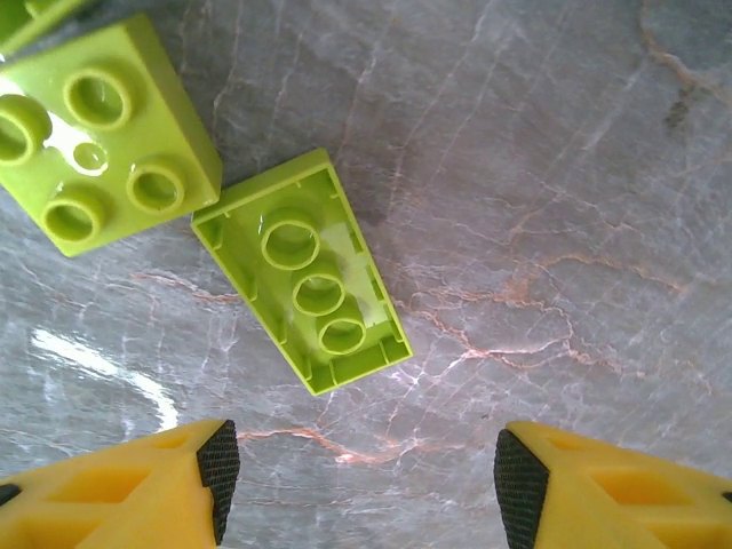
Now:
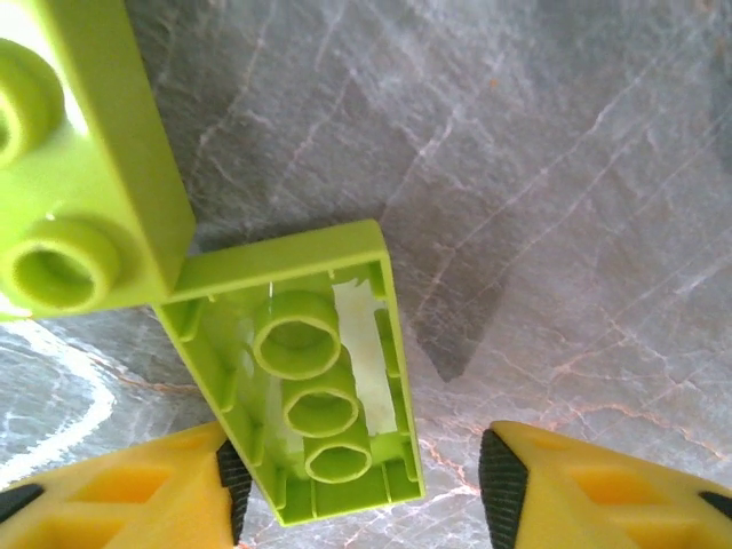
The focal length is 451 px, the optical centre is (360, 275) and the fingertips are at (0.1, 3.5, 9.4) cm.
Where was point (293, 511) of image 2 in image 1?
[319, 381]
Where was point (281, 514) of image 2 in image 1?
[311, 384]
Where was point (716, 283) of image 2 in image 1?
[614, 134]
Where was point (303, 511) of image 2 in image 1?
[326, 381]
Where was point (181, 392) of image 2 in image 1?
[237, 300]
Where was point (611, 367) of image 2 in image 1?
[555, 222]
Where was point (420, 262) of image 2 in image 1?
[381, 162]
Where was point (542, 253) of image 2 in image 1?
[469, 137]
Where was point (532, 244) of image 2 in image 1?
[459, 131]
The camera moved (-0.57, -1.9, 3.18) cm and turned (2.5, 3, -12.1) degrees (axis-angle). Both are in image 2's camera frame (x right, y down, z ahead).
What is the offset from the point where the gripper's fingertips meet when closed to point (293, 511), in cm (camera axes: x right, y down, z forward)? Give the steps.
Match in image 1: (319, 381)
Lens distortion: small
Corrected for the turn = (319, 381) rotated by (-2.5, -3, 12.1) degrees = (271, 389)
Parallax in y = 389 - 511 = -122 px
Pixels from centre = 389 - 275 = 114 px
Depth = (focal length * move down - pixels from centre * move ahead) / parallax = (451 * (-1.9) - 114 * 3.18) / (-122) = (-856.9 - 362.52) / (-122) = -1219.42 / (-122) = 10.0 cm
Right of the camera = (x - centre x) * depth / focal length = (293 - 360) * 10.0 / 451 = -1.5 cm
Down from the camera = (y - centre y) * depth / focal length = (511 - 275) * 10.0 / 451 = 5.2 cm
From the fingertips = (right, down, depth) - fingertips = (-1.5, 5.2, 10.0) - (0.1, 3.5, 9.4) = (-1.6, 1.7, 0.6) cm
Between the fingers? no
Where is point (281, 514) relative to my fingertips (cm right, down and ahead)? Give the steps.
Match in image 1: (311, 384)
Lens distortion: small
Corrected for the turn = (311, 384) rotated by (-2.5, -3, 12.1) degrees = (262, 390)
Parallax in y = 390 - 514 = -124 px
Pixels from centre = 390 - 275 = 115 px
Depth = (focal length * move down - pixels from centre * move ahead) / parallax = (451 * (-1.9) - 115 * 3.18) / (-124) = (-856.9 - 365.7) / (-124) = -1222.6 / (-124) = 9.9 cm
Right of the camera = (x - centre x) * depth / focal length = (281 - 360) * 9.9 / 451 = -1.7 cm
Down from the camera = (y - centre y) * depth / focal length = (514 - 275) * 9.9 / 451 = 5.2 cm
From the fingertips = (right, down, depth) - fingertips = (-1.7, 5.2, 9.9) - (0.1, 3.5, 9.4) = (-1.8, 1.7, 0.5) cm
Between the fingers? maybe
